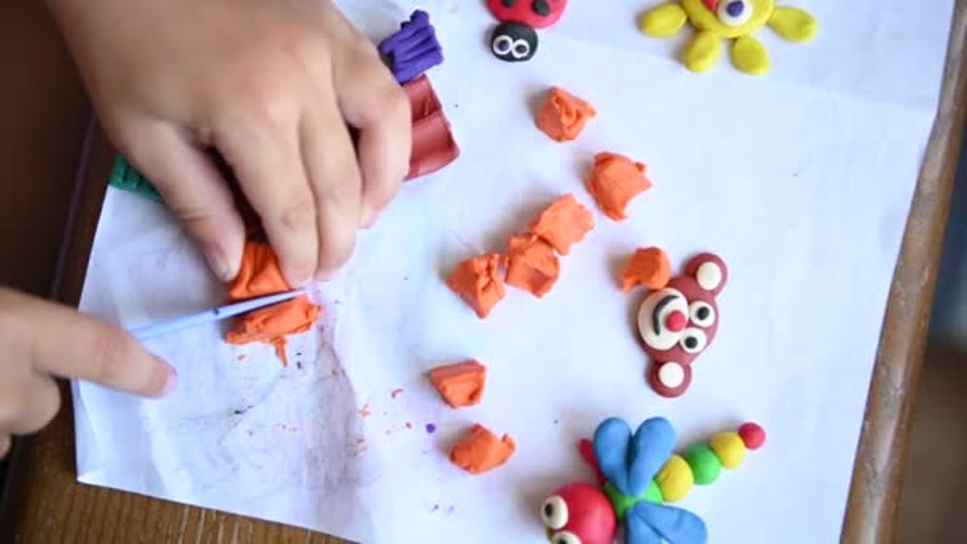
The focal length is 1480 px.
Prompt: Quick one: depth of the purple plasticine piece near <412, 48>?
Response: 0.468 m

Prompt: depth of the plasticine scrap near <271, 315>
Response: 0.450 m

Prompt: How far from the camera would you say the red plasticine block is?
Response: 0.464 m

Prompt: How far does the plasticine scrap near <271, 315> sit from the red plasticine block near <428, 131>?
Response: 0.076 m

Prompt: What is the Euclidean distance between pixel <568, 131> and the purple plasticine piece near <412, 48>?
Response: 0.056 m

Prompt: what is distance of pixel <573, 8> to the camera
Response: 0.481 m

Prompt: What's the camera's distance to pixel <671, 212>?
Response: 0.470 m

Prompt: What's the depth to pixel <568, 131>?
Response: 0.470 m

